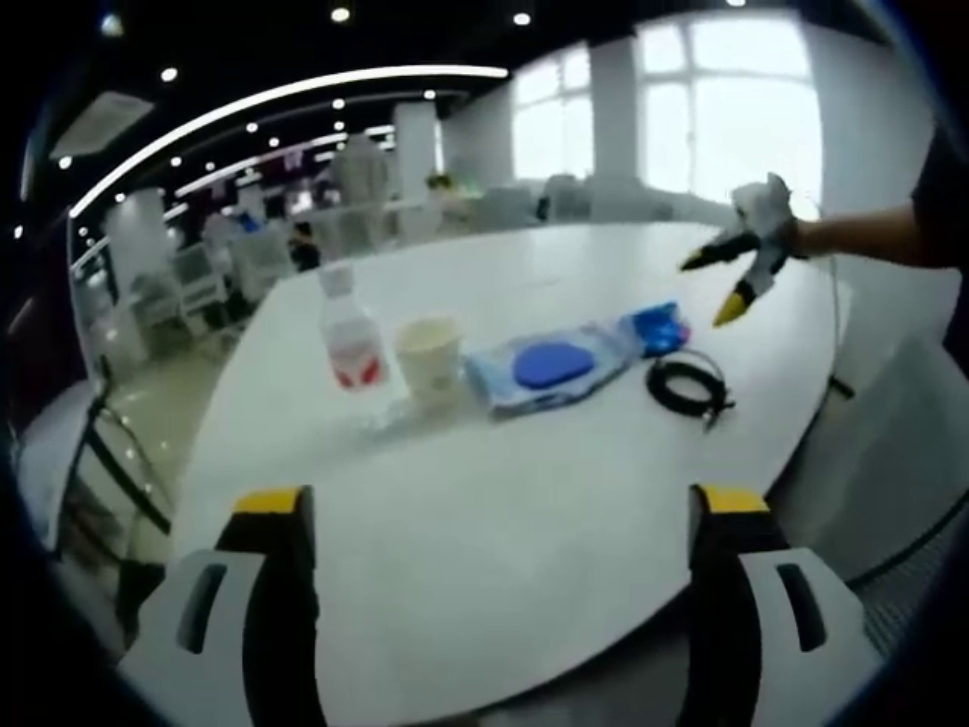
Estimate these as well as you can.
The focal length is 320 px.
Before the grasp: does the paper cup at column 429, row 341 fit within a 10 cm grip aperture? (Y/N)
Y
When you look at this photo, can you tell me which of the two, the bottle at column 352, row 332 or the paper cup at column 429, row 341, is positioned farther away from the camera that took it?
The paper cup sits farther back.
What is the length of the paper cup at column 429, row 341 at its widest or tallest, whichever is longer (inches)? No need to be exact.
4 in end to end.
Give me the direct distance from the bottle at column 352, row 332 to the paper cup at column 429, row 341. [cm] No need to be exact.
They're about 8 cm apart.
